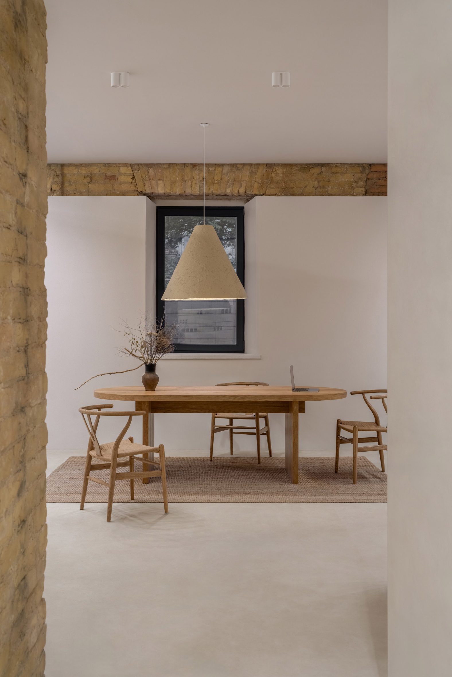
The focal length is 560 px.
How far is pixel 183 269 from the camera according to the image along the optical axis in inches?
188

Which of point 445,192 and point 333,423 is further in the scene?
point 333,423

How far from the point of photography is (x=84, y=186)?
6.02 metres

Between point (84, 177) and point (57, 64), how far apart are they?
230cm

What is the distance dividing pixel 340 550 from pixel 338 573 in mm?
332

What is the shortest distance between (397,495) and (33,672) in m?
1.34

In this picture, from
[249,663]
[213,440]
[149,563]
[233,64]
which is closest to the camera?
[249,663]

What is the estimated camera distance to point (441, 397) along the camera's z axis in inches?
57.4

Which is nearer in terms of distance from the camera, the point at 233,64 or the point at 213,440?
the point at 233,64

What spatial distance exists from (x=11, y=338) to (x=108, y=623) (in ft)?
5.07

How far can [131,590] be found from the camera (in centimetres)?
282

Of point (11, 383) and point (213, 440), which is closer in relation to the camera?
point (11, 383)

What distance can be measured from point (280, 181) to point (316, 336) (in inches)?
66.9

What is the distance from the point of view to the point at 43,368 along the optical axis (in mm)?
1962

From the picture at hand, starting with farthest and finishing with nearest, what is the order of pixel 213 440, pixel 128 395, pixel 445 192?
pixel 213 440, pixel 128 395, pixel 445 192

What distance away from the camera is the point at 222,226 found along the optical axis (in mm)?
6559

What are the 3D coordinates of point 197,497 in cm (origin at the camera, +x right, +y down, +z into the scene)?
(-22, 123, 438)

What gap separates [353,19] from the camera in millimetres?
3168

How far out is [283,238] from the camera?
19.6ft

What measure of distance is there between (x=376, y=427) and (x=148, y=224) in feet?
10.4

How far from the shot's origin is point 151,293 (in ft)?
20.7

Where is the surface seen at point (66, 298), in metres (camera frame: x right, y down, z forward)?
(-1.69, -0.43, 5.97)

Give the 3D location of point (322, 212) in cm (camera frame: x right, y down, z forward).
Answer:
(102, -133, 598)
